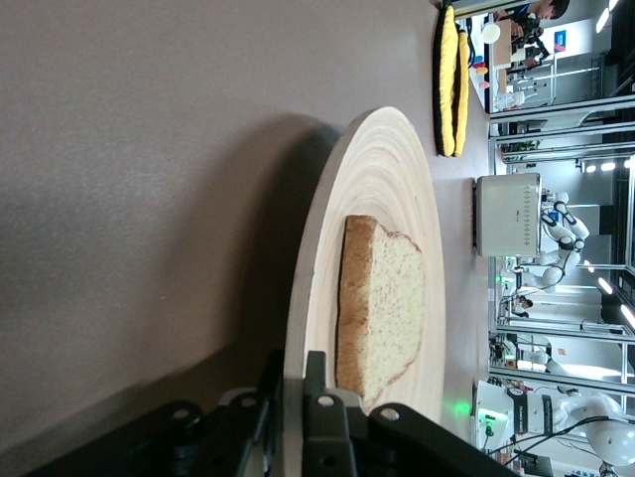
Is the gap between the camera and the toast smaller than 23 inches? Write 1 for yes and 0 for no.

1

